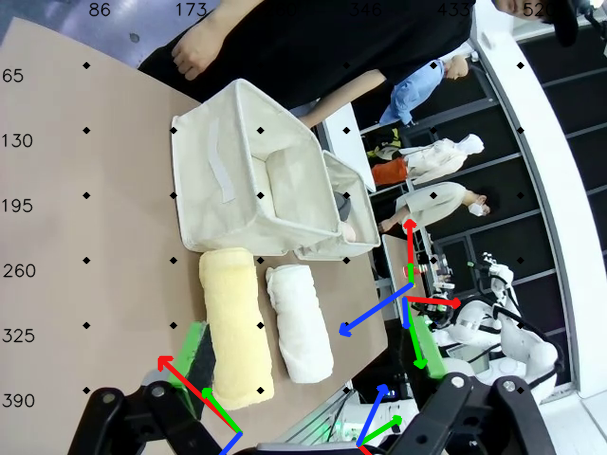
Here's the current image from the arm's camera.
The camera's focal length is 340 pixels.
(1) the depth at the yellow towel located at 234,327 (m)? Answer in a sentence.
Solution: By my estimate, the yellow towel located at 234,327 is 0.42 m from the camera.
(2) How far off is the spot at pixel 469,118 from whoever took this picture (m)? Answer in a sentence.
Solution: The spot at pixel 469,118 appears at a camera distance of 4.26 m.
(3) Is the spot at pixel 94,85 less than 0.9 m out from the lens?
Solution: yep
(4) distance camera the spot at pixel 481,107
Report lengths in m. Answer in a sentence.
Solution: The spot at pixel 481,107 has a depth from the camera of 4.15 m.
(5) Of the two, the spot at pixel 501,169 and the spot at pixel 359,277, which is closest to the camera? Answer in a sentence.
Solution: Checking the spot at pixel 501,169 against the spot at pixel 359,277, the one with less depth is the spot at pixel 359,277.
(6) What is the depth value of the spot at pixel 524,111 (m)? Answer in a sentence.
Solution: From where the picture was taken, the spot at pixel 524,111 is about 3.63 m away.
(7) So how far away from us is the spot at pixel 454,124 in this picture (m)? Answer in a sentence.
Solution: The range from the camera to the spot at pixel 454,124 is 4.36 m.
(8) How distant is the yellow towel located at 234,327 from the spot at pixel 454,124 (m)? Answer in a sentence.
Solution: The distance separating the spot at pixel 454,124 and the yellow towel located at 234,327 is roughly 4.82 m.
